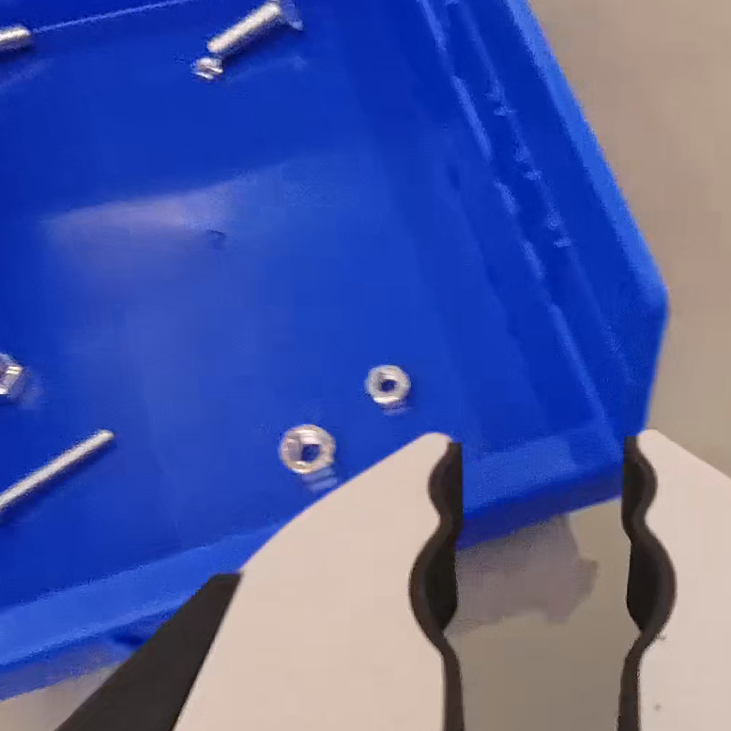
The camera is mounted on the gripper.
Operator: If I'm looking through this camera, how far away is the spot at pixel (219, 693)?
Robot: 7.8 centimetres
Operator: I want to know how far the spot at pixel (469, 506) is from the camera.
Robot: 19.0 centimetres
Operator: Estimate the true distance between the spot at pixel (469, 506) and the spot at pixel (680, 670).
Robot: 12.1 centimetres
